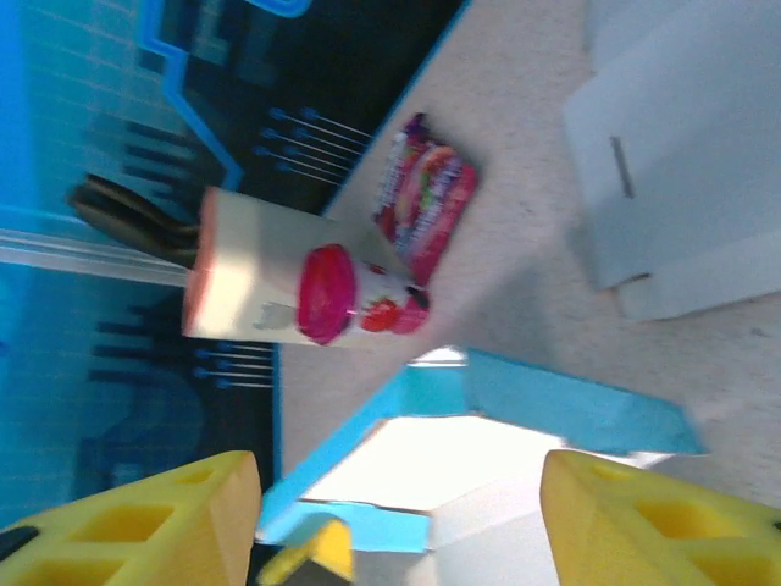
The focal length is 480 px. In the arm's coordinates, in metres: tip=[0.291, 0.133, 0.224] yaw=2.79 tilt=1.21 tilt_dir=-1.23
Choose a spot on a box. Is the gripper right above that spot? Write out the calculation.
Box: at (452, 451)
Spot straight below the gripper: right of the image
Gap right in the image: about -0.165 m
Gap up in the image: about 0.012 m
Image right, in the arm's axes = (cos(yaw), sin(yaw)) = (cos(2.79), sin(2.79)) = (-0.939, 0.344)
Image up, in the arm's axes = (-sin(yaw), cos(yaw)) = (-0.344, -0.939)
Move = gap right * image right + gap up * image up = -0.165 * (-0.939, 0.344) + 0.012 * (-0.344, -0.939) = (0.151, -0.068) m
Goal = tip + move = (0.291, 0.133) + (0.151, -0.068) = (0.442, 0.065) m
Distance to move = sqrt(0.151^2 + (-0.068)^2) = 0.166 m
Lined up (within 0.02 m)? 0.166 >= 0.02, so no
